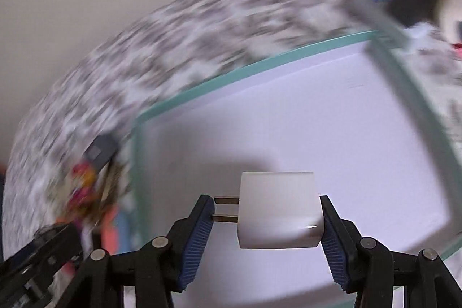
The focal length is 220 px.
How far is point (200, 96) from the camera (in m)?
0.23
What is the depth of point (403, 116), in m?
0.18
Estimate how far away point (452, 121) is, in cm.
16.9
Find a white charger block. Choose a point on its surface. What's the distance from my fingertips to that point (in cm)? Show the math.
Where the fingertips would meet: at (263, 201), depth: about 12.9 cm
White charger block: at (280, 213), depth: about 9.9 cm
Ahead = object depth - fingertip depth = 9.9 - 12.9 = -3.0 cm
Right of the fingertips: about 0.8 cm
Down from the fingertips: about -0.3 cm
Total distance = sqrt(ahead^2 + right^2 + down^2) = sqrt((-3.0)^2 + 0.8^2 + (-0.3)^2) = 3.1 cm
